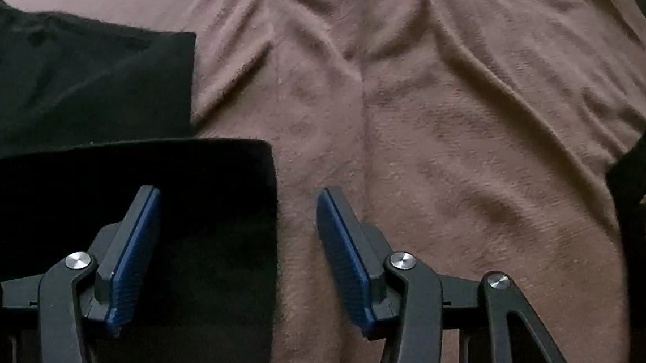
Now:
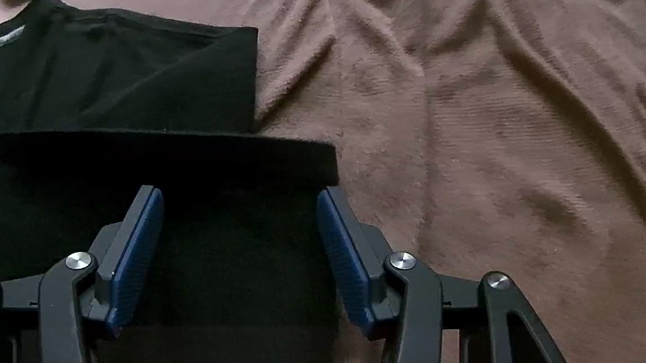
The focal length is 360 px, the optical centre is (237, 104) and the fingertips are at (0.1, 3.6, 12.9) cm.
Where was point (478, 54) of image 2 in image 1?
[418, 60]
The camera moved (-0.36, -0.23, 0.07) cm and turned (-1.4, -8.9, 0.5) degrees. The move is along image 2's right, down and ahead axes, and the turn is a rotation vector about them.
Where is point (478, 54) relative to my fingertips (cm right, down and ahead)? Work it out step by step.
In image 1: (418, 60)
Lens distortion: too large to triangulate
Estimated depth ≈ 16.5 cm
Right of the camera ≈ 13.3 cm
Down from the camera ≈ -2.8 cm
Offset = (right, down, depth) − fingertips = (13.3, -2.8, 16.5) − (0.1, 3.6, 12.9) = (13.2, -6.4, 3.6) cm
Is that point where the fingertips would close? no
